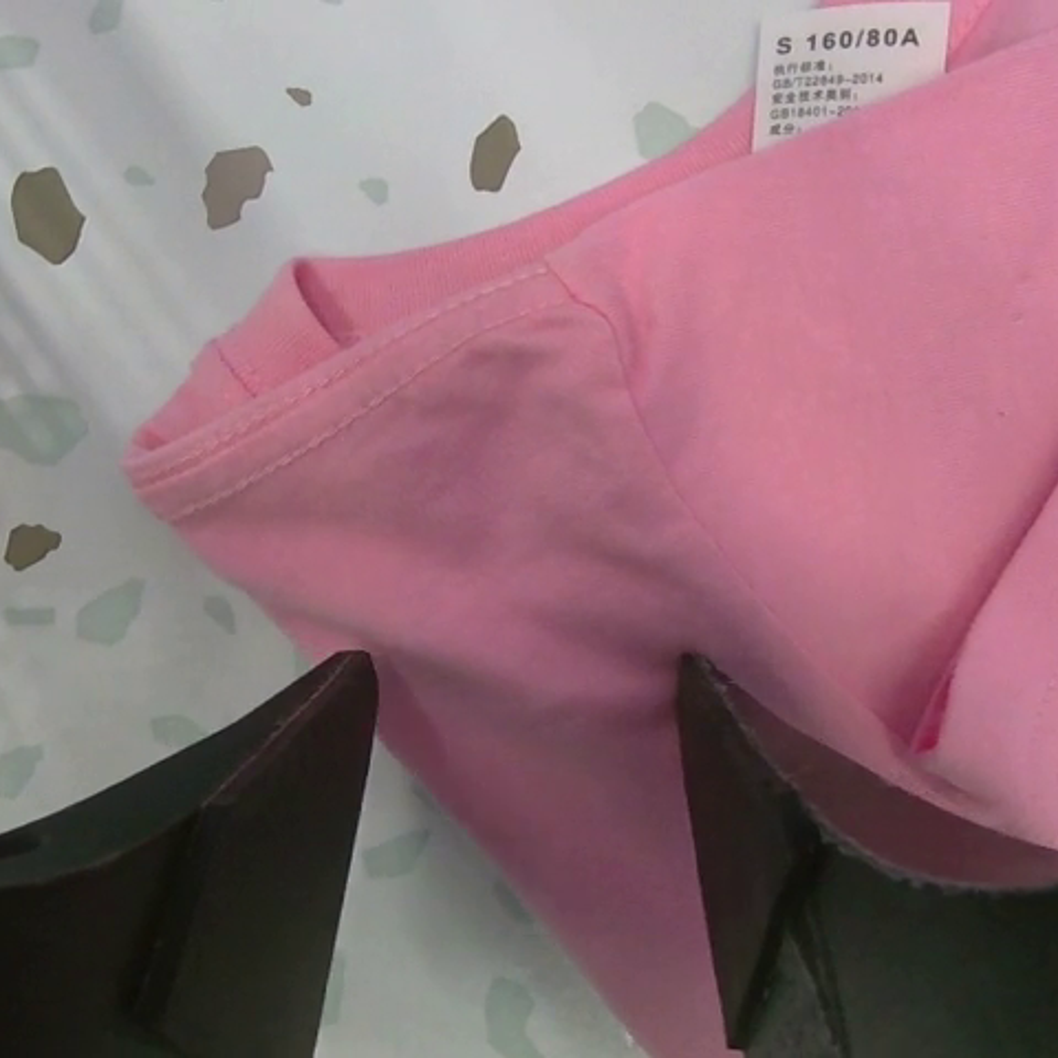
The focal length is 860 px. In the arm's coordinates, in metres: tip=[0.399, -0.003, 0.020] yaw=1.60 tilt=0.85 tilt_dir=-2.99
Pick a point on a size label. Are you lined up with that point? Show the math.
Size label: pixel (836, 60)
Spot straight below the gripper: (522, 678)
Error right in the image ≈ 0.052 m
Error up in the image ≈ 0.104 m
Image right, in the arm's axes = (cos(yaw), sin(yaw)) = (cos(1.60), sin(1.60)) = (-0.029, 1.000)
Image up, in the arm's axes = (-sin(yaw), cos(yaw)) = (-1.000, -0.029)
Move = error right * image right + error up * image up = 0.052 * (-0.029, 1.000) + 0.104 * (-1.000, -0.029) = (-0.106, 0.049) m
Target = tip + move = (0.399, -0.003) + (-0.106, 0.049) = (0.293, 0.046) m
Distance to move = sqrt((-0.106)^2 + 0.049^2) = 0.117 m
Lined up (within 0.02 m)? 0.117 >= 0.02, so no
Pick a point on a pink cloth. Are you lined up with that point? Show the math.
Pink cloth: pixel (871, 408)
Spot straight below the gripper: (522, 678)
Error right in the image ≈ 0.056 m
Error up in the image ≈ 0.044 m
Image right, in the arm's axes = (cos(yaw), sin(yaw)) = (cos(1.60), sin(1.60)) = (-0.029, 1.000)
Image up, in the arm's axes = (-sin(yaw), cos(yaw)) = (-1.000, -0.029)
Move = error right * image right + error up * image up = 0.056 * (-0.029, 1.000) + 0.044 * (-1.000, -0.029) = (-0.046, 0.055) m
Target = tip + move = (0.399, -0.003) + (-0.046, 0.055) = (0.353, 0.052) m
Distance to move = sqrt((-0.046)^2 + 0.055^2) = 0.072 m
Lined up (within 0.02 m)? 0.072 >= 0.02, so no
